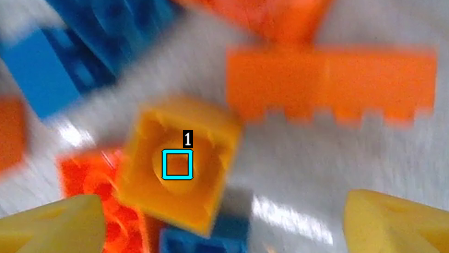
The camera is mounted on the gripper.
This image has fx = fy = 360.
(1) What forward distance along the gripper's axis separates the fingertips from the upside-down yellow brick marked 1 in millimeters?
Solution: 22
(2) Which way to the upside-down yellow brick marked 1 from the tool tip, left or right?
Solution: left
